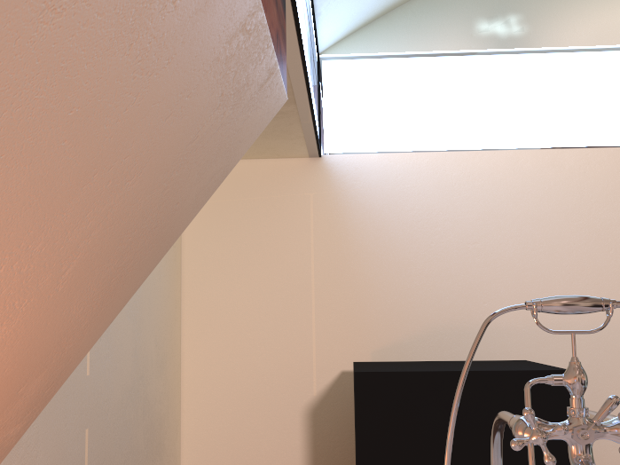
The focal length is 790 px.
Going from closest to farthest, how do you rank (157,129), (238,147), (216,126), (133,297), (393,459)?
(157,129) → (216,126) → (238,147) → (393,459) → (133,297)

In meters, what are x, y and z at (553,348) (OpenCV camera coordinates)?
(1.33, 0.63, 4.29)

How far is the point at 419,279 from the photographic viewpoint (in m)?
4.37

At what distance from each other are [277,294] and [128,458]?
137 centimetres

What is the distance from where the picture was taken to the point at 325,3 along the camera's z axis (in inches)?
157

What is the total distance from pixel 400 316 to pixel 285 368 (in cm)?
70

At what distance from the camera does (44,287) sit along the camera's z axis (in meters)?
1.41

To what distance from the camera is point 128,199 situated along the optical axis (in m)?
1.49

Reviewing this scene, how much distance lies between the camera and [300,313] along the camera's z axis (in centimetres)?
438

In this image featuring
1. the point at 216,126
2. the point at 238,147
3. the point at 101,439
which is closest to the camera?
the point at 216,126

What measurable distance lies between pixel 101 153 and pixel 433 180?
3359 mm

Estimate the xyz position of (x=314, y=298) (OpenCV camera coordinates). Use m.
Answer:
(0.02, 0.37, 4.38)

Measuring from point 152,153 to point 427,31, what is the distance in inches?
136

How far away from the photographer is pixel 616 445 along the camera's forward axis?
4.22 metres

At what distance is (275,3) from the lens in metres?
1.76

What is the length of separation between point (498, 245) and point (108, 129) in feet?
11.3

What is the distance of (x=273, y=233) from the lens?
4.44 meters

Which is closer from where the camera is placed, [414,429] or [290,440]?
[414,429]

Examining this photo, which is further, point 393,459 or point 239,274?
point 239,274

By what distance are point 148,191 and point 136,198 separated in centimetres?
4

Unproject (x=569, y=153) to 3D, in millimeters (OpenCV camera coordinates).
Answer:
(1457, -445, 4429)

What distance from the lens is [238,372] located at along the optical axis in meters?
4.36

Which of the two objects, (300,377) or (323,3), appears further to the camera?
(300,377)
